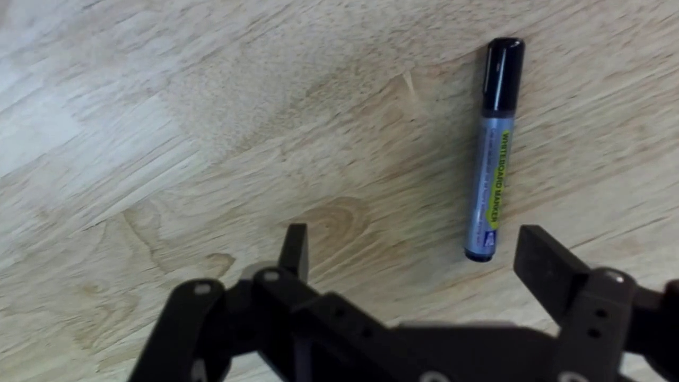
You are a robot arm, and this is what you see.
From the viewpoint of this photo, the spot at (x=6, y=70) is 21.6 cm away.
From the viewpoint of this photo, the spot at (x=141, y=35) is 20.8 cm away.
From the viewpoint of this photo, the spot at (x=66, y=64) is 21.4 cm away.
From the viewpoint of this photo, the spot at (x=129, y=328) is 28.3 cm away.
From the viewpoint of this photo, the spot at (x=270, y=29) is 20.6 cm away.
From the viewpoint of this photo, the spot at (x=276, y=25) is 20.5 cm away.
